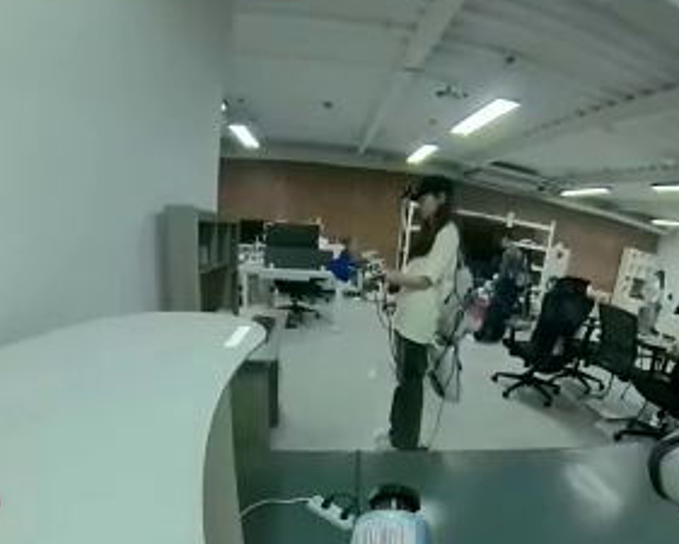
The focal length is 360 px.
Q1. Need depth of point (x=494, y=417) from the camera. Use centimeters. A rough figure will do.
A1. 253 centimeters.

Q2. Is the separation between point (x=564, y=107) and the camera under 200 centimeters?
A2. No.

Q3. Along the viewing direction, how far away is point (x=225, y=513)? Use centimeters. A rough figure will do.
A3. 71 centimeters.

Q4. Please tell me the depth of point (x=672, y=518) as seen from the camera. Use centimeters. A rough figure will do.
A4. 100 centimeters.

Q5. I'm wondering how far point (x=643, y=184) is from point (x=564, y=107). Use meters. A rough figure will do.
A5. 2.37 meters.

